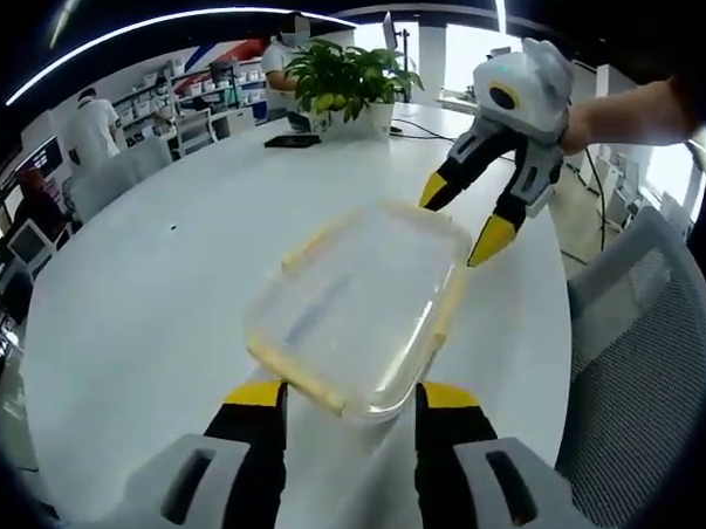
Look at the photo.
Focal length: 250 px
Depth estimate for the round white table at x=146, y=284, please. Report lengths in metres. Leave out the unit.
0.252
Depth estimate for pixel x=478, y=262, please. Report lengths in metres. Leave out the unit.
0.182
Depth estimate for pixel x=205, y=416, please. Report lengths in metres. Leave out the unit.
0.146
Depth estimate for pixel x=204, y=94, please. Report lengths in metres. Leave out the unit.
3.397
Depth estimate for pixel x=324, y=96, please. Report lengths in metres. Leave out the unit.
0.545
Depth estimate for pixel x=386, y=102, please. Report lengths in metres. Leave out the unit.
0.630
